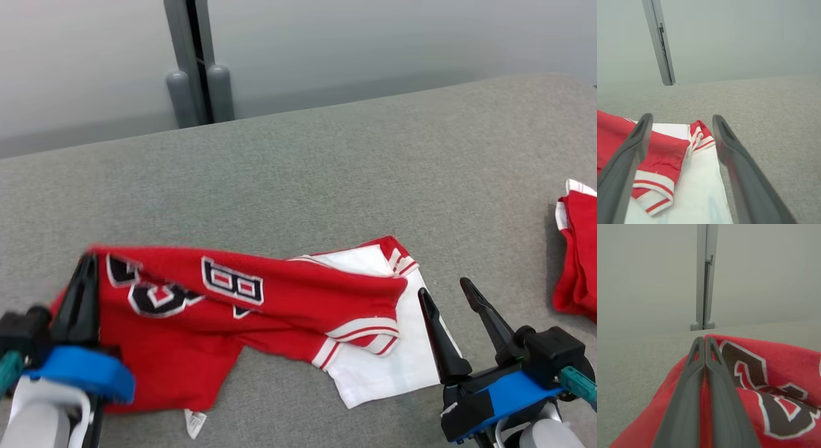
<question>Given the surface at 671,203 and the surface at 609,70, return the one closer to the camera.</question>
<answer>The surface at 671,203 is nearer the lens.</answer>
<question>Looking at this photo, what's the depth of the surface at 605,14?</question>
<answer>The surface at 605,14 sits about 53.0 cm away.</answer>
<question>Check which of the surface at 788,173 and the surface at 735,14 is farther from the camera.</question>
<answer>The more distant is the surface at 735,14.</answer>
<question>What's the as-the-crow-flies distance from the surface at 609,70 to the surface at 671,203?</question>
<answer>It comes to 72.3 cm.</answer>
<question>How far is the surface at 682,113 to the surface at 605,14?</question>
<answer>I'd say 58.1 cm.</answer>
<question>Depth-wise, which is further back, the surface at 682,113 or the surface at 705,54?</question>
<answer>The more distant is the surface at 705,54.</answer>
